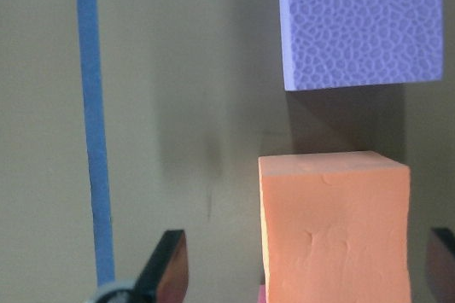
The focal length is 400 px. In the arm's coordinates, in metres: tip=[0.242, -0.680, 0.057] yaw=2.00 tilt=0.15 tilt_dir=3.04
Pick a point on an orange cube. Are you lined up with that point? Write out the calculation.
Orange cube: pixel (335, 232)
Spot straight below the gripper: (306, 238)
Error right in the image ≈ 0.010 m
Error up in the image ≈ 0.005 m
Image right, in the arm's axes = (cos(yaw), sin(yaw)) = (cos(2.00), sin(2.00)) = (-0.416, 0.909)
Image up, in the arm's axes = (-sin(yaw), cos(yaw)) = (-0.909, -0.416)
Move = error right · image right + error up · image up = 0.010 · (-0.416, 0.909) + 0.005 · (-0.909, -0.416) = (-0.009, 0.007) m
New position = tip + move = (0.242, -0.680) + (-0.009, 0.007) = (0.233, -0.673) m
Length of the move = √((-0.009)² + 0.007²) = 0.011 m
Lined up (within 0.02 m)? 0.011 < 0.02, so yes
